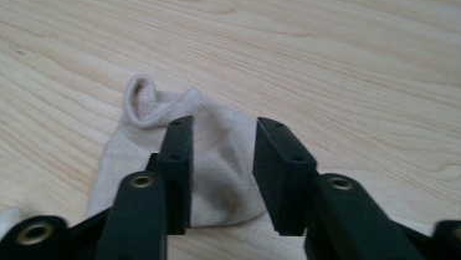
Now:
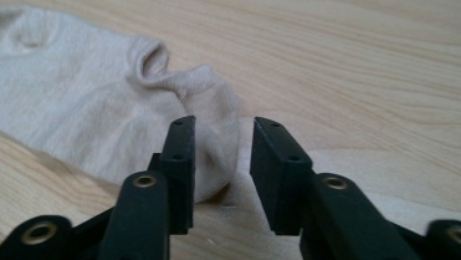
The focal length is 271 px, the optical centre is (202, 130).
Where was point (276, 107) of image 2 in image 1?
hidden
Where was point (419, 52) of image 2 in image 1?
[401, 88]
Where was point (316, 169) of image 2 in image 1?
hidden
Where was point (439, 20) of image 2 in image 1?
[418, 60]
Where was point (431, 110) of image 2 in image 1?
[410, 138]
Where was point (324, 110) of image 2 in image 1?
[321, 135]
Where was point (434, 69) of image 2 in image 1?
[413, 102]
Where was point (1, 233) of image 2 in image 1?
hidden
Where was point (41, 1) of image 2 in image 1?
[76, 30]
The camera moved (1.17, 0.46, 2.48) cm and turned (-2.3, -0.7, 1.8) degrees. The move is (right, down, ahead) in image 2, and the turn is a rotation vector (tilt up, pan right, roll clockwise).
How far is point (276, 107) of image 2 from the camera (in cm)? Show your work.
In image 1: hidden, so can't triangulate
Depth: about 13.8 cm
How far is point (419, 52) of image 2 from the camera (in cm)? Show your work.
In image 1: (401, 88)
Lens distortion: small
Without the rotation = (401, 88) rotated by (2.3, 0.7, -1.8) degrees = (406, 70)
Disparity in y = 70 - 52 = 18 px
Pixels from centre = 70 - 130 = -60 px
Depth = (focal length * move down - pixels from centre * move ahead) / disparity = (271 * 0.46 - (-60) * 2.48) / 18 = (124.66 - (-148.8)) / 18 = 273.46 / 18 = 15.2 cm
